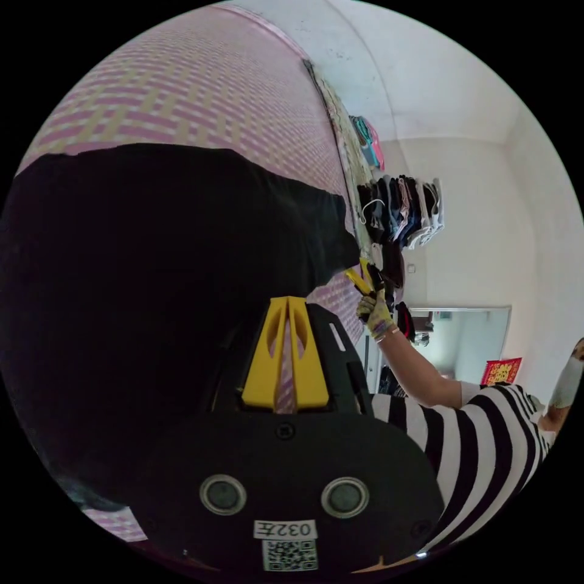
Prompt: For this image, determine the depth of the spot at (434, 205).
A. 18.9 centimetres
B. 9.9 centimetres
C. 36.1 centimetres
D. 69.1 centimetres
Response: D

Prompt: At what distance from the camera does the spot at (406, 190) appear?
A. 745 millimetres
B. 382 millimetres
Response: A

